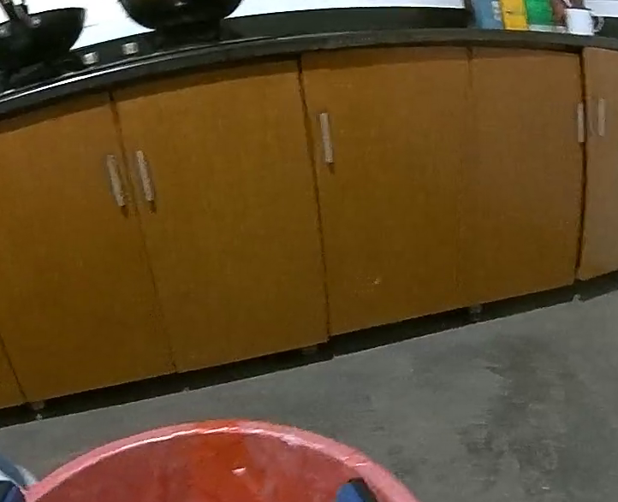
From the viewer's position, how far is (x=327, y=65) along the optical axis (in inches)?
40.86

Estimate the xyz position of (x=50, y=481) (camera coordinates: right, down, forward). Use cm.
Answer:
(-16.8, 15.1, 29.2)

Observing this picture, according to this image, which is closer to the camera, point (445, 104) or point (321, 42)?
point (321, 42)

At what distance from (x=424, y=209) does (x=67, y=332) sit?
85.6 cm

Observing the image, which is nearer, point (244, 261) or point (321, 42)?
point (321, 42)

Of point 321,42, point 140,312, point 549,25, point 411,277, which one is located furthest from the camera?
point 549,25

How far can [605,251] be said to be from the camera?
1406mm

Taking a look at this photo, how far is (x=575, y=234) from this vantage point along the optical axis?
4.445 ft

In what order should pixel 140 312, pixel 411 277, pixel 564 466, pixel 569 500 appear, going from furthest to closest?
pixel 411 277
pixel 140 312
pixel 564 466
pixel 569 500

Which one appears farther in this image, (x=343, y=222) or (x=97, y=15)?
(x=97, y=15)

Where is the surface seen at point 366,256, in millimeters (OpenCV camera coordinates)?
(132, 9, 1202)

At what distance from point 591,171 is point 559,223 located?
180 millimetres

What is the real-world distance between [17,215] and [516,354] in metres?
1.190

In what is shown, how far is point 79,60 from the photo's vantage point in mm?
1135

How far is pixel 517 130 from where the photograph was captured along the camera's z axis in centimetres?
120.1

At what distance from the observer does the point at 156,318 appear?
1.110 m

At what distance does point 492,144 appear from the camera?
1.197m

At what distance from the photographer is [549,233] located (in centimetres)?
132.9

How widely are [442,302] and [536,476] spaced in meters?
0.533

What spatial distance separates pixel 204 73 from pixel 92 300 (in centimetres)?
53.3

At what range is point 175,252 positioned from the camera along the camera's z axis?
1073 mm

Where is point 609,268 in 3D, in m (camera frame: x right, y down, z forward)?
(0.940, 0.004, 1.439)

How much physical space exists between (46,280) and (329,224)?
0.617 m
